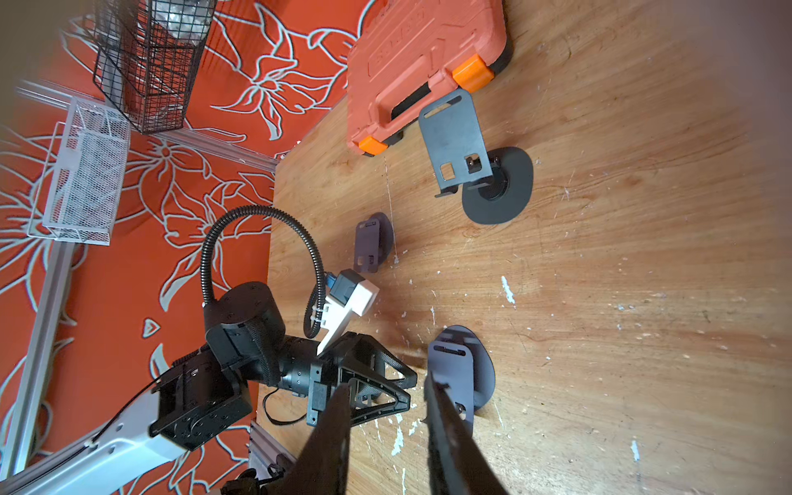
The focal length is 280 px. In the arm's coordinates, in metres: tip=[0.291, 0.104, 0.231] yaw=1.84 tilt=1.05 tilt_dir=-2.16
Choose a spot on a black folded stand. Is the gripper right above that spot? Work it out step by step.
Black folded stand: pixel (370, 242)
Where the gripper would land: (581, 353)
Offset right in the picture ≈ -0.264 m
Offset up in the picture ≈ 0.135 m
Picture right, in the arm's axes = (cos(yaw), sin(yaw)) = (cos(1.84), sin(1.84)) = (-0.266, 0.964)
Picture up, in the arm's axes = (-sin(yaw), cos(yaw)) = (-0.964, -0.266)
Move = offset right · picture right + offset up · picture up = -0.264 · (-0.266, 0.964) + 0.135 · (-0.964, -0.266) = (-0.060, -0.290) m
Goal = tip + move = (0.291, 0.104) + (-0.060, -0.290) = (0.231, -0.186) m
Length of the move = √((-0.060)² + (-0.290)²) = 0.296 m
Lined up (within 0.02 m)? 0.296 ≥ 0.02, so no
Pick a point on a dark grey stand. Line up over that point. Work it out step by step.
Dark grey stand: pixel (454, 137)
Where the gripper would land: (581, 353)
Offset right in the picture ≈ -0.053 m
Offset up in the picture ≈ 0.179 m
Picture right, in the arm's axes = (cos(yaw), sin(yaw)) = (cos(1.84), sin(1.84)) = (-0.266, 0.964)
Picture up, in the arm's axes = (-sin(yaw), cos(yaw)) = (-0.964, -0.266)
Move = offset right · picture right + offset up · picture up = -0.053 · (-0.266, 0.964) + 0.179 · (-0.964, -0.266) = (-0.158, -0.099) m
Goal = tip + move = (0.291, 0.104) + (-0.158, -0.099) = (0.133, 0.005) m
Length of the move = √((-0.158)² + (-0.099)²) = 0.186 m
Lined up before moving (within 0.02 m)? 0.186 ≥ 0.02, so no
